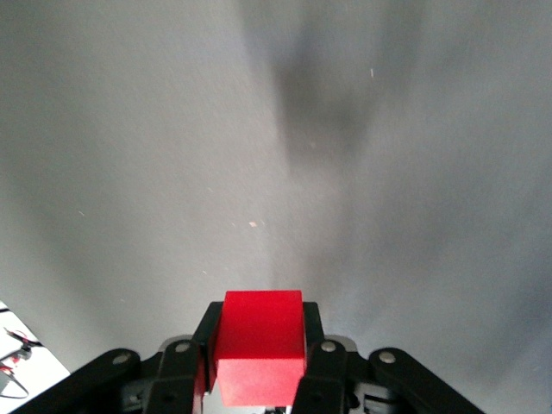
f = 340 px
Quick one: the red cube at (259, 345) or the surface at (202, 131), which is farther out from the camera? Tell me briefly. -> The surface at (202, 131), I'd say.
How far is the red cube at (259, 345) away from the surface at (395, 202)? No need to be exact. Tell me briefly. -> Estimated: 14 centimeters.
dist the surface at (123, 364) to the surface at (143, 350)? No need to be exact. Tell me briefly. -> Roughly 32 centimeters in a straight line.
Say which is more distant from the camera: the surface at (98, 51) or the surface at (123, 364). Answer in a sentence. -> The surface at (98, 51) is the more distant one.
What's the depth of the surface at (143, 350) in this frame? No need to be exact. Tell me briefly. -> About 38 centimeters from the camera.
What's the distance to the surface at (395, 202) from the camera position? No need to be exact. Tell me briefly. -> Maybe 22 centimeters.
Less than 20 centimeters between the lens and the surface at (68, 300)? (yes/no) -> no
